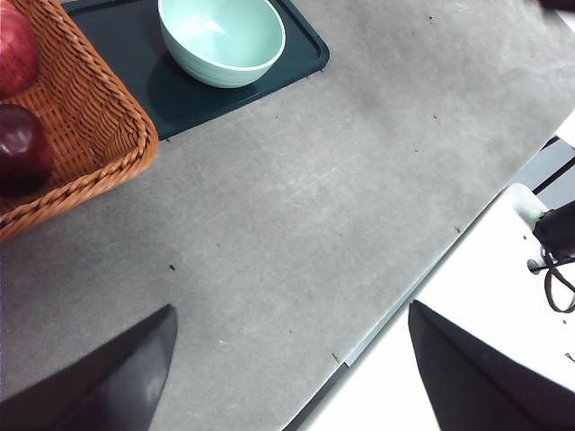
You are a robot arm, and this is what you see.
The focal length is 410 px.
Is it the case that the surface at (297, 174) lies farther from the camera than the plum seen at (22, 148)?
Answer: Yes
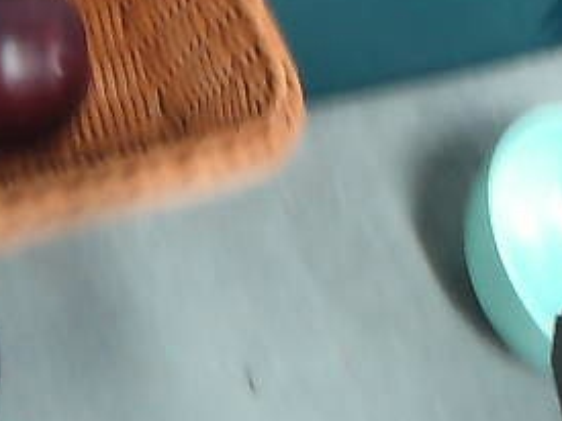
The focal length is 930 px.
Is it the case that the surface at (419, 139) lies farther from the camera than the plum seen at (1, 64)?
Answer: Yes
